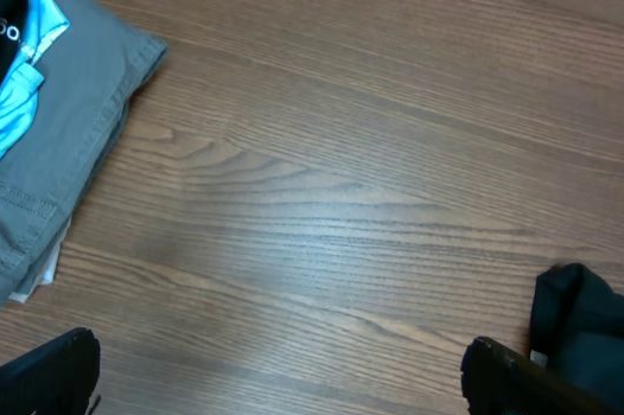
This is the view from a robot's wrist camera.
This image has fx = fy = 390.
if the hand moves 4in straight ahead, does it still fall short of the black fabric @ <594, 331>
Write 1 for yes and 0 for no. 1
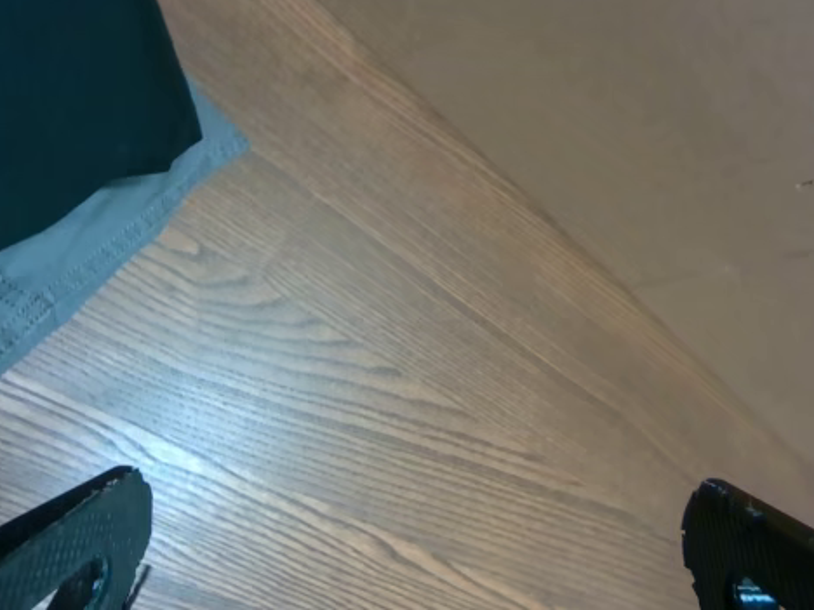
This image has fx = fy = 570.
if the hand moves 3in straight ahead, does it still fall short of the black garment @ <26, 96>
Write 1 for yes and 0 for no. 1
